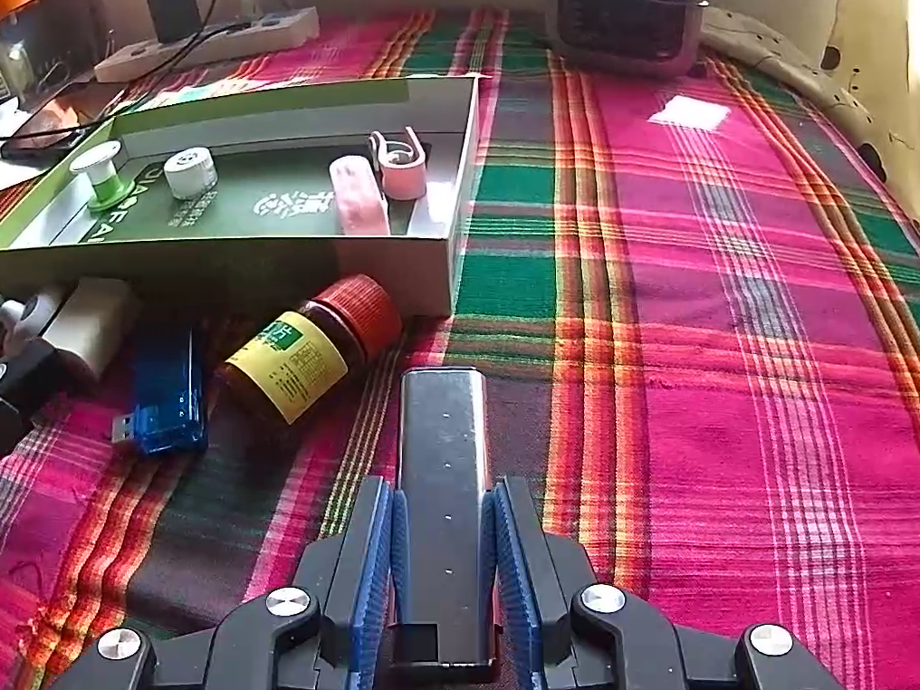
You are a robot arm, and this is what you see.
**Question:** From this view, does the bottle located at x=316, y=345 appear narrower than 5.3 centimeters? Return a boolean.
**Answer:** true

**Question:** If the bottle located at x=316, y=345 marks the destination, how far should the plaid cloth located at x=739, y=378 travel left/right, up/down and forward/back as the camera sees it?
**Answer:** left 14.0 centimeters, then up 1.1 centimeters, then back 1.3 centimeters

